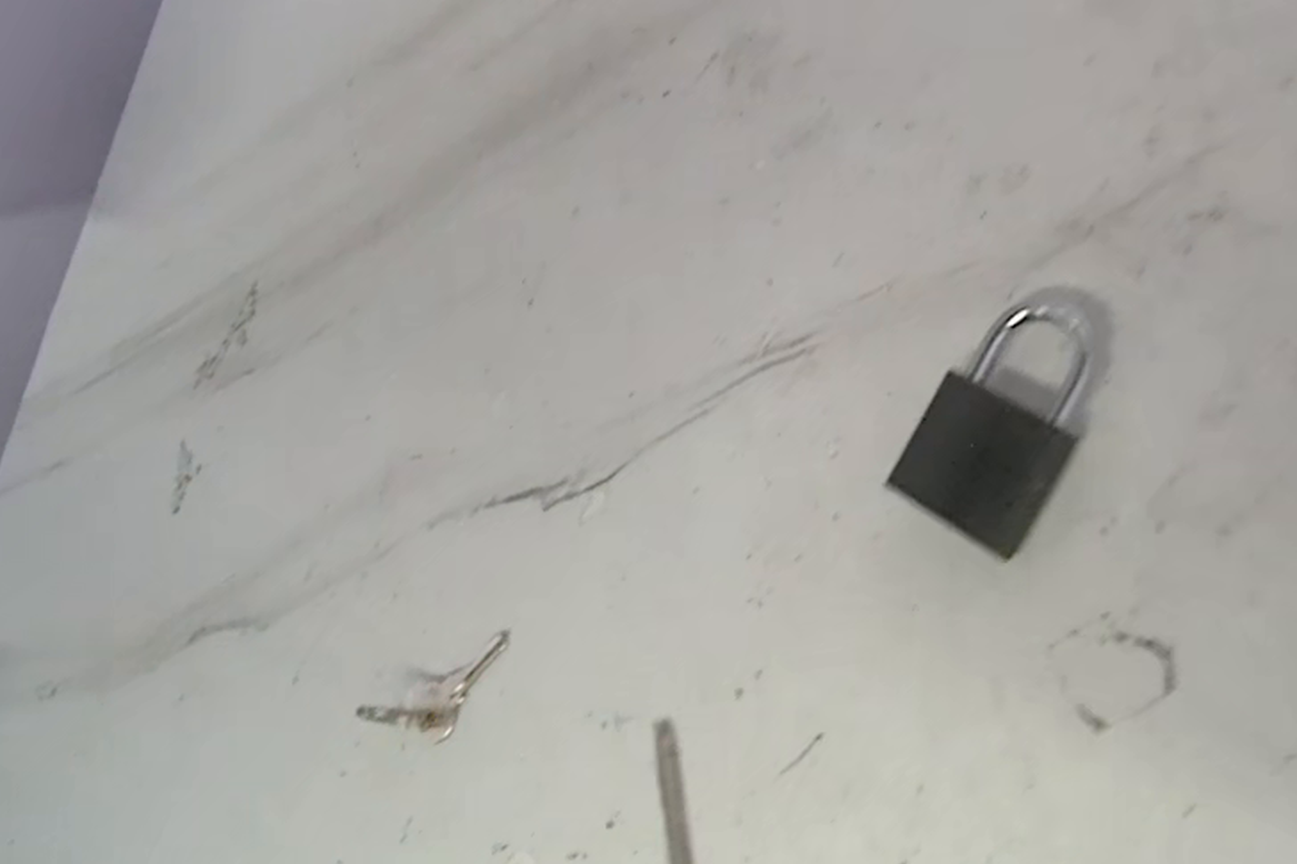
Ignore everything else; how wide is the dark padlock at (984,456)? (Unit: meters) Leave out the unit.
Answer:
0.031
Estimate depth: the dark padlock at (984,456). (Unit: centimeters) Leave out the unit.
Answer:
25.2
